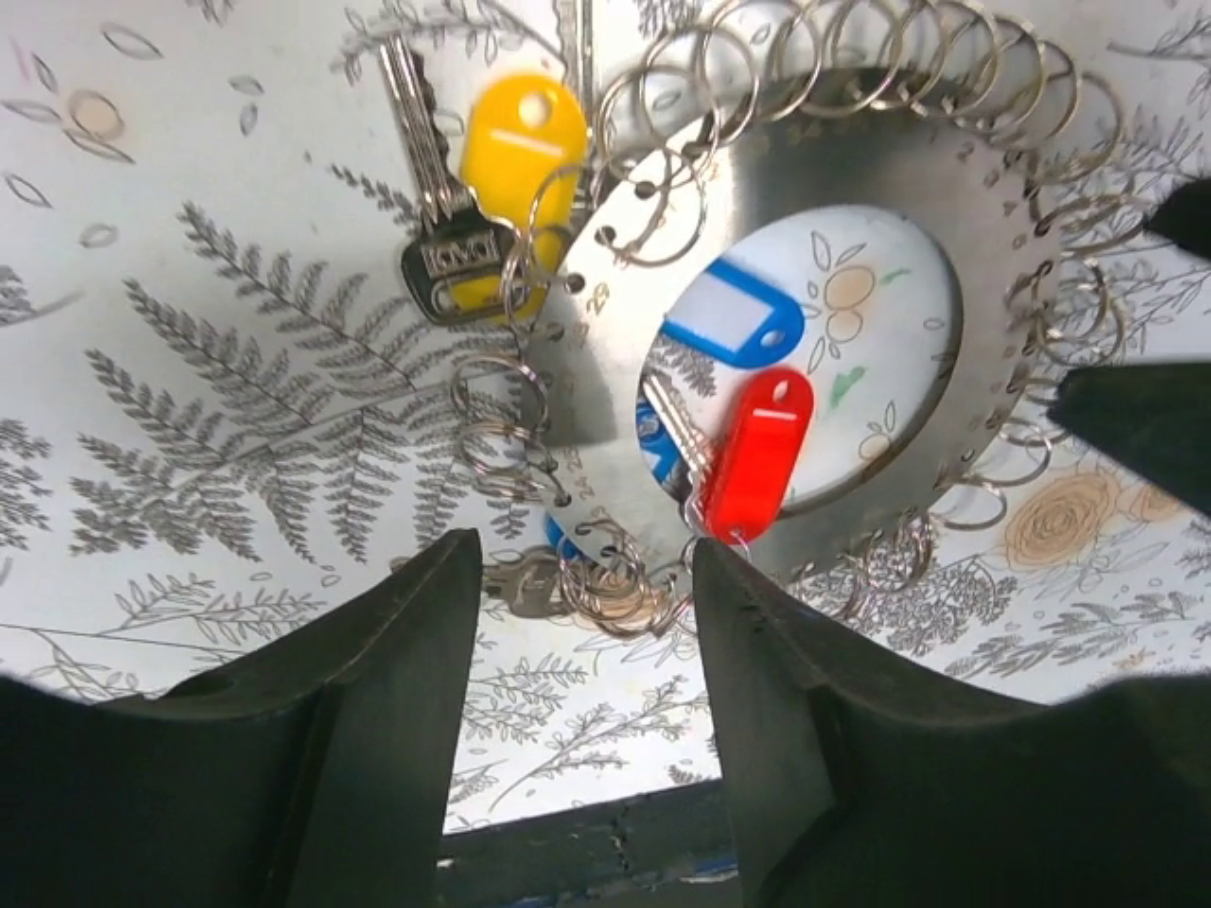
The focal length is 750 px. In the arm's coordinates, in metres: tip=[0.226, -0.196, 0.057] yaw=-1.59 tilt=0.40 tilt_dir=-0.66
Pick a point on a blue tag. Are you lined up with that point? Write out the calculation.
Blue tag: at (733, 316)
Going straight down, the gripper lands at: (546, 449)
Error right in the image ≈ 0.044 m
Error up in the image ≈ 0.031 m
Image right, in the arm's axes = (cos(yaw), sin(yaw)) = (cos(-1.59), sin(-1.59)) = (-0.019, -1.000)
Image up, in the arm's axes = (-sin(yaw), cos(yaw)) = (1.000, -0.019)
Move = error right × image right + error up × image up = 0.044 × (-0.019, -1.000) + 0.031 × (1.000, -0.019) = (0.030, -0.045) m
Target = tip + move = (0.226, -0.196) + (0.030, -0.045) = (0.256, -0.241) m
Length of the move = √(0.030² + (-0.045)²) = 0.054 m
Lined up (within 0.02 m)? 0.054 ≥ 0.02, so no
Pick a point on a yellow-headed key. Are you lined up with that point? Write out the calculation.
Yellow-headed key: at (526, 131)
Going straight down, the gripper lands at: (546, 449)
Error right in the image ≈ -0.001 m
Error up in the image ≈ 0.073 m
Image right, in the arm's axes = (cos(yaw), sin(yaw)) = (cos(-1.59), sin(-1.59)) = (-0.019, -1.000)
Image up, in the arm's axes = (-sin(yaw), cos(yaw)) = (1.000, -0.019)
Move = error right × image right + error up × image up = -0.001 × (-0.019, -1.000) + 0.073 × (1.000, -0.019) = (0.073, 0.000) m
Target = tip + move = (0.226, -0.196) + (0.073, 0.000) = (0.299, -0.196) m
Length of the move = √(0.073² + 0.000²) = 0.073 m
Lined up (within 0.02 m)? 0.073 ≥ 0.02, so no
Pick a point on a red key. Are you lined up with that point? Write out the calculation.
Red key: at (750, 477)
Going straight down, the gripper lands at: (546, 449)
Error right in the image ≈ 0.051 m
Error up in the image ≈ -0.011 m
Image right, in the arm's axes = (cos(yaw), sin(yaw)) = (cos(-1.59), sin(-1.59)) = (-0.019, -1.000)
Image up, in the arm's axes = (-sin(yaw), cos(yaw)) = (1.000, -0.019)
Move = error right × image right + error up × image up = 0.051 × (-0.019, -1.000) + (-0.011) × (1.000, -0.019) = (-0.012, -0.051) m
Target = tip + move = (0.226, -0.196) + (-0.012, -0.051) = (0.214, -0.247) m
Length of the move = √((-0.012)² + (-0.051)²) = 0.052 m
Lined up (within 0.02 m)? 0.052 ≥ 0.02, so no
